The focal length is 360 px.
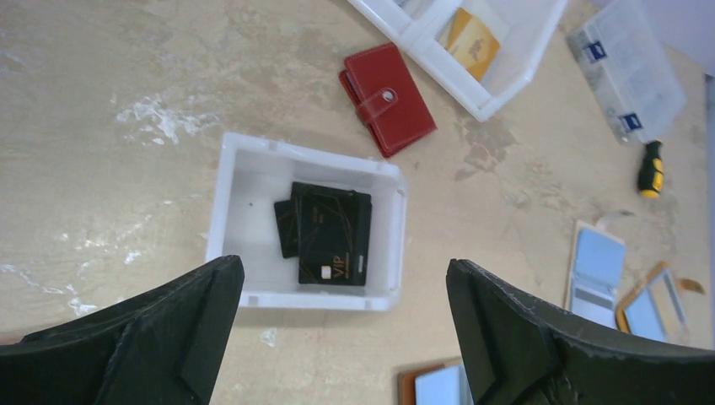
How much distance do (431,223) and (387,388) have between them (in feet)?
0.59

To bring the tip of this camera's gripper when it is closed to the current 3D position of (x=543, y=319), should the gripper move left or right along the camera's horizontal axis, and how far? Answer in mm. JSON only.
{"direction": "right", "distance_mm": 49}

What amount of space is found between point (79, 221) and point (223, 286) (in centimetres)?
23.2

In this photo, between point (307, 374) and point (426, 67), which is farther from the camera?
point (426, 67)

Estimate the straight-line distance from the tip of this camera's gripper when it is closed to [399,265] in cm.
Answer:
20.6

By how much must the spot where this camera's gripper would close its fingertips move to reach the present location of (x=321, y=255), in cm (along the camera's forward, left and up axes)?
(19.9, 3.2, -2.3)

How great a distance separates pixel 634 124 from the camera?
20.76 inches

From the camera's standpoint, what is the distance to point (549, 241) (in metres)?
0.48

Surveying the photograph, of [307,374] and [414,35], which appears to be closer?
[307,374]

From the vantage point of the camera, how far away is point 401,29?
1.224ft

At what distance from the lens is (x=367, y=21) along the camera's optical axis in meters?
0.40

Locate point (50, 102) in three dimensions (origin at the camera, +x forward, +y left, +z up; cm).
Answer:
(28.0, 24.5, 8.1)

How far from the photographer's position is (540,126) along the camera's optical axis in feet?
1.63

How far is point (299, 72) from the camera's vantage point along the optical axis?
0.36m

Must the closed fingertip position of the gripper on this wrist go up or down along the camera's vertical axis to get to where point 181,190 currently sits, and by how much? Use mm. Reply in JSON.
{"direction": "up", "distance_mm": 38}

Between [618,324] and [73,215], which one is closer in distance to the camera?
[73,215]

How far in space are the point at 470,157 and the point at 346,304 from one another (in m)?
0.26

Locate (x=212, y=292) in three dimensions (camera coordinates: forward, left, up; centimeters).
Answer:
(11.7, 4.9, -2.8)

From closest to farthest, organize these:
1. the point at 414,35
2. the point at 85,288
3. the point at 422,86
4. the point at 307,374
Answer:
the point at 85,288, the point at 307,374, the point at 414,35, the point at 422,86

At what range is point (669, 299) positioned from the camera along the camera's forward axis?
0.57 m

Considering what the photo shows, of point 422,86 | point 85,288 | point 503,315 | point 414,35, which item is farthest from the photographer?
point 422,86

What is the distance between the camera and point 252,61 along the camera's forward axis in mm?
347

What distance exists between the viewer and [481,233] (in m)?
0.44

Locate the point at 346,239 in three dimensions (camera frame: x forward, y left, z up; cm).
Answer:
(35.9, 1.7, -3.3)

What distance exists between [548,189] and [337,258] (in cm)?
32.0

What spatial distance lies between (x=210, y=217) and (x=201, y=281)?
22.6 cm
